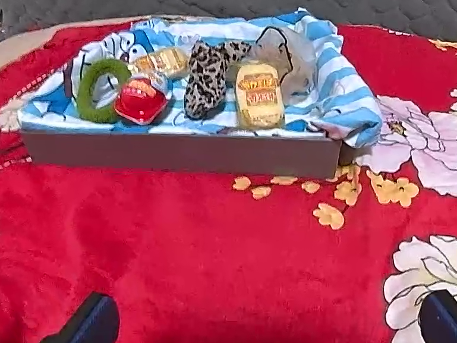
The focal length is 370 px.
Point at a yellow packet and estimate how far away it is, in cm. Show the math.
Location: (258, 94)
Edge pixels: (235, 98), (281, 92)
Span in the image = √((281 - 235)² + (98 - 92)²) = 46 px
Real span ≈ 4.0 cm
Distance from the camera = focal length × real span / span in the image = 370 × 4.0 / 46 = 32.2 cm
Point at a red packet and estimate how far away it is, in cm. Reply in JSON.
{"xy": [139, 104], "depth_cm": 32.3}
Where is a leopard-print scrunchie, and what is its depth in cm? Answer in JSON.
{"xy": [207, 83], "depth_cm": 33.0}
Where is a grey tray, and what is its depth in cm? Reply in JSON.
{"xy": [180, 154], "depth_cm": 28.9}
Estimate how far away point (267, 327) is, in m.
0.19
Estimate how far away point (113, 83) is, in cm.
40.5
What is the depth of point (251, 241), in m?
0.24
